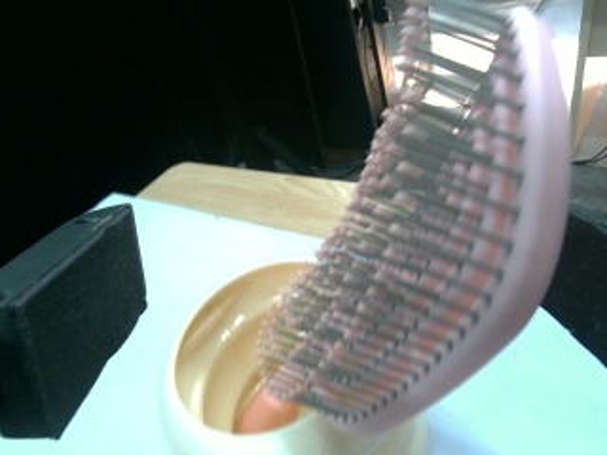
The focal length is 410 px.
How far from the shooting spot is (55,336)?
0.212 ft

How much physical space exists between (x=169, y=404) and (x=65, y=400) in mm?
93

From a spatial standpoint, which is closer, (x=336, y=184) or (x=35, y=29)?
(x=336, y=184)

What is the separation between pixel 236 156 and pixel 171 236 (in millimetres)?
1025

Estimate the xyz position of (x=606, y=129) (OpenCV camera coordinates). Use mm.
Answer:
(1063, -343, 1417)

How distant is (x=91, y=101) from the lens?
42.18 inches

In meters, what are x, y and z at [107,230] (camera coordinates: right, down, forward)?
(-0.037, 0.001, 0.079)

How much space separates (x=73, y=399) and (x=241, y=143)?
1342mm

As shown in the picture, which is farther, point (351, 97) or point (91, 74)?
point (351, 97)

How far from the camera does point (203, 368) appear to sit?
175 mm

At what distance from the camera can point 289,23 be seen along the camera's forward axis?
1118 mm

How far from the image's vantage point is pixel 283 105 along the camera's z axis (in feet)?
4.179

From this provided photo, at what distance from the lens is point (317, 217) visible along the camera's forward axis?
37.8cm

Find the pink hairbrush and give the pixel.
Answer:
(439, 236)

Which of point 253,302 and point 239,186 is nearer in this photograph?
point 253,302

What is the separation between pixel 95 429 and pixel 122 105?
1.050 meters

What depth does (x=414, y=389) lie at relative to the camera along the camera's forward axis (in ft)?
0.251

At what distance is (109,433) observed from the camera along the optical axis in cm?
26.5
